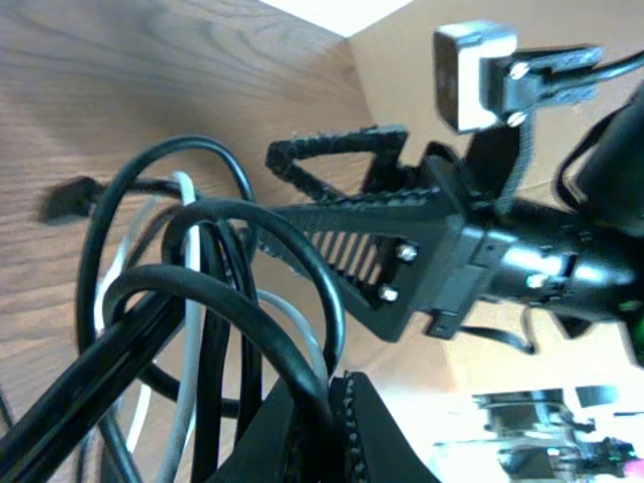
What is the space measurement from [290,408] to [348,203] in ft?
0.370

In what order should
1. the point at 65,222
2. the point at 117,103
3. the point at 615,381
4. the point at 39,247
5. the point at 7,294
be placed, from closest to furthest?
the point at 7,294 → the point at 39,247 → the point at 65,222 → the point at 117,103 → the point at 615,381

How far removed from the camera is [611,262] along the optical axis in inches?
8.51

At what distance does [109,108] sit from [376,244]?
31.7cm

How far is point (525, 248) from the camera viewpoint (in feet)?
0.672

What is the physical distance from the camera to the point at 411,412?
757 mm

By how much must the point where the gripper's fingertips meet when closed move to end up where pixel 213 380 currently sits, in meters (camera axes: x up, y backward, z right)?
(0.002, -0.006, -0.025)

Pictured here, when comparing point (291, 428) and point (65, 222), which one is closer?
point (291, 428)

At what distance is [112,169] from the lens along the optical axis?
1.227 ft

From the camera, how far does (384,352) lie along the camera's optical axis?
2.384ft

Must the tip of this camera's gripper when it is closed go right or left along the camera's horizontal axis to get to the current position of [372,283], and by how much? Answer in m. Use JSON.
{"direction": "right", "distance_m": 0.022}

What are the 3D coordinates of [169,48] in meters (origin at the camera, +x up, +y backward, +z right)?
(0.207, -0.467, -0.164)

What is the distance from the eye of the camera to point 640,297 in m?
0.222

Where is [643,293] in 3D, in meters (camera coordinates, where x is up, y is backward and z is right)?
(-0.027, -0.221, 0.165)

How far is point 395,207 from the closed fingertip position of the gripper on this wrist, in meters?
0.092

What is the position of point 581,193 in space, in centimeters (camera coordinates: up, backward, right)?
(2.4, -21.7, 13.1)

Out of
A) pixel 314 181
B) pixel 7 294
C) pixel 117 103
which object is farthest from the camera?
pixel 117 103

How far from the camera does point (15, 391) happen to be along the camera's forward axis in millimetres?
277

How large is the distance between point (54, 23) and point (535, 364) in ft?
3.075

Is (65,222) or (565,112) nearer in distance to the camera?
(65,222)

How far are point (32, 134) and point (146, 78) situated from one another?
0.140 meters

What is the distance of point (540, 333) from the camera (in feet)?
2.813

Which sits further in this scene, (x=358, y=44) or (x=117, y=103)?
(x=358, y=44)

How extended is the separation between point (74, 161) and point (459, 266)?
313mm

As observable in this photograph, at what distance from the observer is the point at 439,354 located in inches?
36.97

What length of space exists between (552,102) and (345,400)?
0.154m

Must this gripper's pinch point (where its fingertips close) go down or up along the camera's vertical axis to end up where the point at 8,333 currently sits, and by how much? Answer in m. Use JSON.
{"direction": "down", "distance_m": 0.026}
